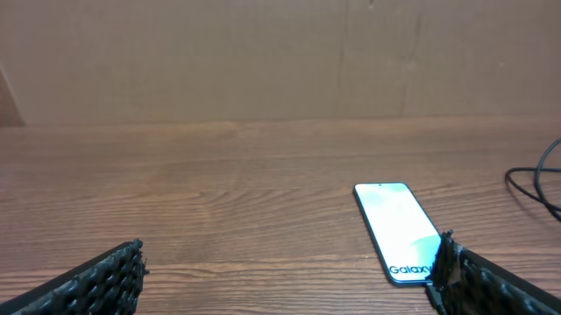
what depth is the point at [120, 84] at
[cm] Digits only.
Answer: 56.8
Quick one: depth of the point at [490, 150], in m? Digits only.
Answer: 0.499
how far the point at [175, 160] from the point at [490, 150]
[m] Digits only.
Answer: 0.547
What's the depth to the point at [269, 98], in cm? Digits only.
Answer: 60.1
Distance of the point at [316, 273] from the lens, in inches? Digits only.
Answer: 11.2
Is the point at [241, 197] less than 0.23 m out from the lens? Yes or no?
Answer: no
